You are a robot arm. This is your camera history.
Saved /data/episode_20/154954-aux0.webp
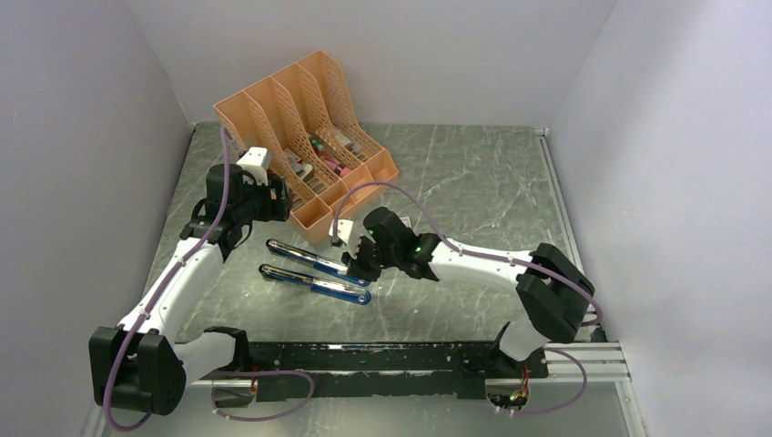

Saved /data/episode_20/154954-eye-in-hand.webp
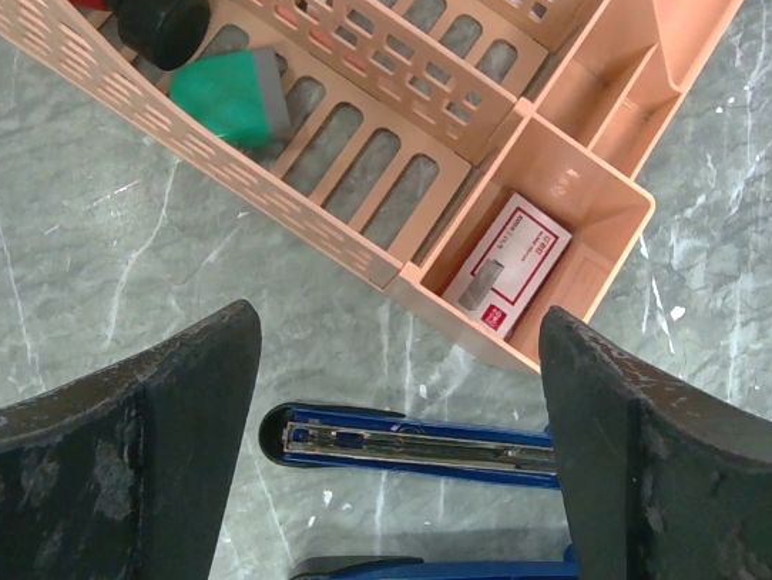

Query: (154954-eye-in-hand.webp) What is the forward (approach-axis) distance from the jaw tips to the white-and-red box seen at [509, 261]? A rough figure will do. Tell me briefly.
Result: 11 cm in the pointing direction.
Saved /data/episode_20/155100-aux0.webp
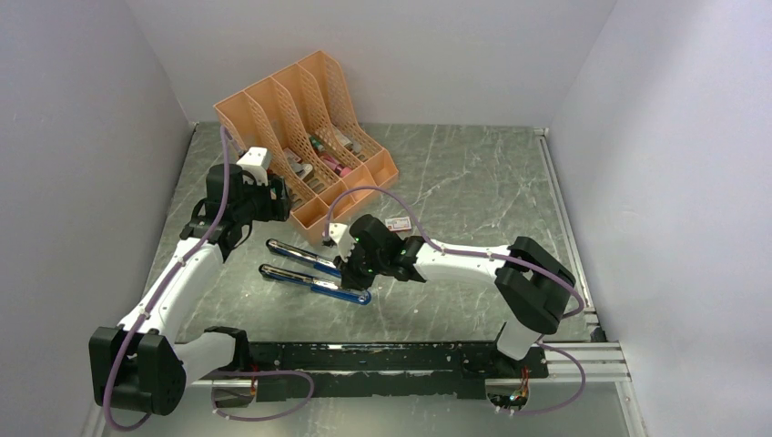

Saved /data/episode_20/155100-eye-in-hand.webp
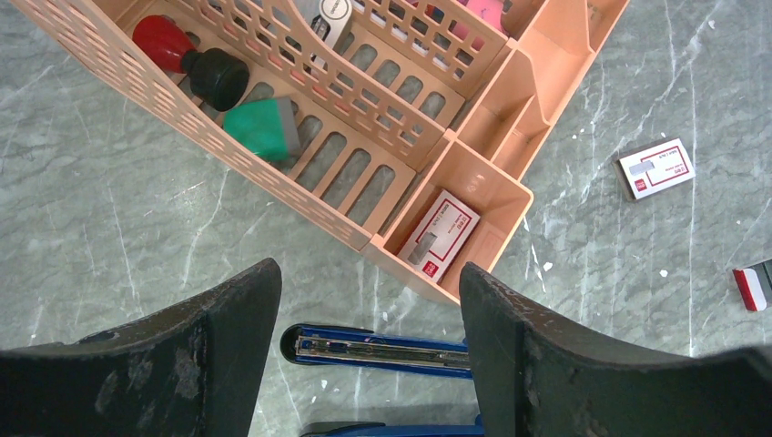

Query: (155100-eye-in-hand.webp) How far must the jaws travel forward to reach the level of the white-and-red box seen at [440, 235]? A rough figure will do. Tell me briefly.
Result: 10 cm or so.
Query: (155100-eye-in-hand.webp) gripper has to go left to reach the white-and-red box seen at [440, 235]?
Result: No
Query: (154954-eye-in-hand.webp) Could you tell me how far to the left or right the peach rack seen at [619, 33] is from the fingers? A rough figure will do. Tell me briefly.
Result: 10 cm to the right, approximately.
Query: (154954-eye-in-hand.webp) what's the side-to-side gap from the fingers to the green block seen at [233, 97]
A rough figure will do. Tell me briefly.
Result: Maybe 8 cm to the left.
